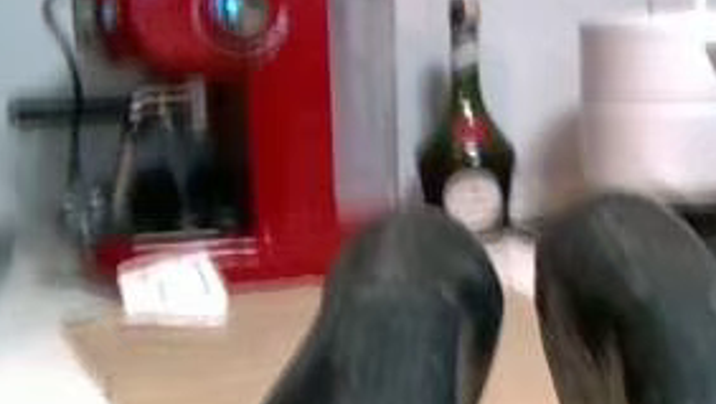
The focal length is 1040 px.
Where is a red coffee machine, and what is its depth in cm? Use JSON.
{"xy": [255, 153], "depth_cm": 75.9}
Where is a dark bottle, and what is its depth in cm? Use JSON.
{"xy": [463, 163], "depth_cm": 90.2}
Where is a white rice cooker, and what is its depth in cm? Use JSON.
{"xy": [684, 102], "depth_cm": 83.8}
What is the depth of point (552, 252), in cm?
9.1
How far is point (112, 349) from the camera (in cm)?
63.7
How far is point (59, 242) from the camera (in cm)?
89.6
